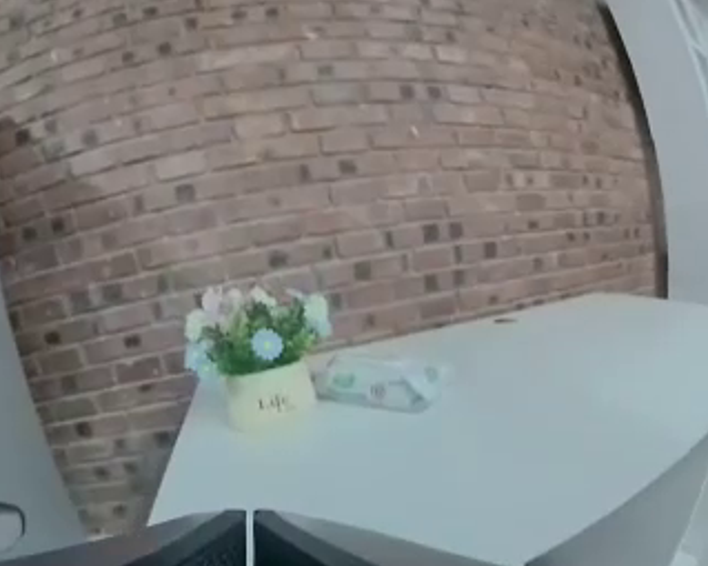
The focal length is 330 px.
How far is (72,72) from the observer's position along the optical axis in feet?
1.803

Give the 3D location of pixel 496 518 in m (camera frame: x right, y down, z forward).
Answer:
(0.119, 0.171, 0.222)

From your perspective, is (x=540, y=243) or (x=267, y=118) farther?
(x=540, y=243)

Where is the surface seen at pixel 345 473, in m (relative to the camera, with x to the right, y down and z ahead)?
(-0.001, 0.183, 0.297)

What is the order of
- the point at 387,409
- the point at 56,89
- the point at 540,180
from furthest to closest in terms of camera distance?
the point at 540,180 → the point at 56,89 → the point at 387,409

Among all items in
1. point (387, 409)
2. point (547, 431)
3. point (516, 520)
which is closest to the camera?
point (516, 520)

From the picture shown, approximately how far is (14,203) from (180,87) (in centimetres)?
45.2

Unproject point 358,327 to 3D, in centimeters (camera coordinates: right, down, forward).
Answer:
(1.2, 10.1, 78.3)

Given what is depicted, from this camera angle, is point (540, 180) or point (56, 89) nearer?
point (56, 89)

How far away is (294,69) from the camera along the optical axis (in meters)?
0.728

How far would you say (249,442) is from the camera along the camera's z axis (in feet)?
1.196

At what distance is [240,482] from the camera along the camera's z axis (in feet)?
0.932

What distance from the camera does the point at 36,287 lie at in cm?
52.5

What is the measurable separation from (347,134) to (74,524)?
1098mm

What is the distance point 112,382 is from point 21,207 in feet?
1.494

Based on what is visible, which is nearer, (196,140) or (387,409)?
(387,409)

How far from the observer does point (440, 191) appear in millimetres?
855

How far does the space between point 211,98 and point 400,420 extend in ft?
2.375

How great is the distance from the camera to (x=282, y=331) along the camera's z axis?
0.391 metres

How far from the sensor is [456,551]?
19.4cm

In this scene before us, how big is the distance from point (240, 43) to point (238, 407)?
0.778 meters

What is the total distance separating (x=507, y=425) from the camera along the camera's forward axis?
1.174ft

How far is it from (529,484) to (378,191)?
664 millimetres
